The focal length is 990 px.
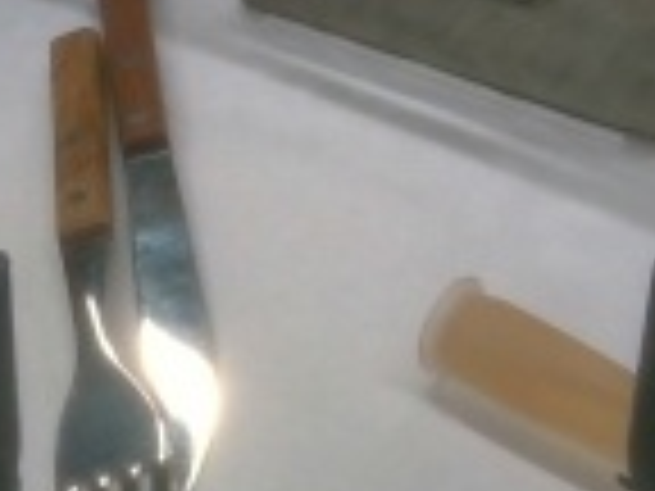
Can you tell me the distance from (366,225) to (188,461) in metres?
0.075

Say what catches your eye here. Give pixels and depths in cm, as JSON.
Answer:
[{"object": "fork", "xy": [93, 388], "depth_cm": 20.6}]

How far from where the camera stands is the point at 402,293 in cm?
22.3

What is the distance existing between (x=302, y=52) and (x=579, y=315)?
0.414ft

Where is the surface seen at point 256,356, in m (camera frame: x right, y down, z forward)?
(-0.016, 0.024, 0.216)

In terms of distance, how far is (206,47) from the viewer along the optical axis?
1.002ft

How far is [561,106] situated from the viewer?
25.3 cm

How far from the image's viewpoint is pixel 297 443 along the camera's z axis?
199 millimetres

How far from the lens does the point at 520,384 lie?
19.0 cm

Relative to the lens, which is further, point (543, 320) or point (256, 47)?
point (256, 47)

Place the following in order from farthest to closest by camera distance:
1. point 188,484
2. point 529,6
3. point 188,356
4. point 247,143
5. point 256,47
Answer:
1. point 256,47
2. point 247,143
3. point 529,6
4. point 188,356
5. point 188,484

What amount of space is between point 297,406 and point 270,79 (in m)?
0.118

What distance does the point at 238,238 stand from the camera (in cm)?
24.3

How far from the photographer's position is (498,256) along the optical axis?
0.745 feet

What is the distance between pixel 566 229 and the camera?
23.0 cm

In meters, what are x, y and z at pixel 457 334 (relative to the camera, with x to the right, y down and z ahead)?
(0.025, 0.018, 0.199)

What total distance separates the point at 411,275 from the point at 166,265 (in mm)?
58

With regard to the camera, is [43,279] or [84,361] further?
[43,279]
